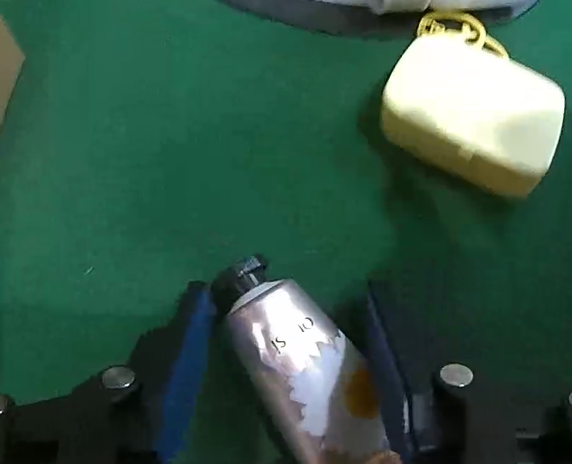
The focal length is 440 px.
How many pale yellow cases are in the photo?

Just one

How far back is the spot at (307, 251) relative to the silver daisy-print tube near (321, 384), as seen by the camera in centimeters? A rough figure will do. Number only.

3

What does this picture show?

A silver tube with a flower print and a black cap lies between dark gripper fingers on a green surface, with a rounded pale yellow case at the upper right and part of a grey and white object at the top edge.

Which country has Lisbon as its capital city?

Lisbon is the capital of Portugal.

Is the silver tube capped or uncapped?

The tube is capped.

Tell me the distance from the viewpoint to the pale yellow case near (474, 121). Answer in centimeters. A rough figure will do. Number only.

13

